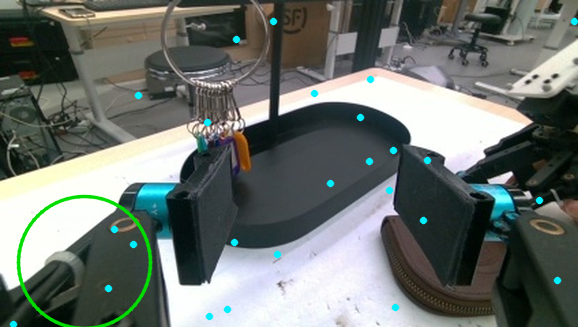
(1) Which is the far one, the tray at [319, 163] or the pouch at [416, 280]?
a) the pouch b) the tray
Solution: b
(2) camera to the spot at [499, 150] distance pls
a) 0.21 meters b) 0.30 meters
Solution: b
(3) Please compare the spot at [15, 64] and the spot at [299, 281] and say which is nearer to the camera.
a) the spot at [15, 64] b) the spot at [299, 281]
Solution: b
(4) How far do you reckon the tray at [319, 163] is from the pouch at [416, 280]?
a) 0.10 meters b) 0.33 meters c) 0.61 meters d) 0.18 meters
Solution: d
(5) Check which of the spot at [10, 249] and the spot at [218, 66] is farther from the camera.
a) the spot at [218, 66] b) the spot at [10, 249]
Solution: a
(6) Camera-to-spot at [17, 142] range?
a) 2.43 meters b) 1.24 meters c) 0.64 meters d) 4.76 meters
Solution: b
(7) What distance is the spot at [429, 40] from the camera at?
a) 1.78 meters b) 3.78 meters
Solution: b
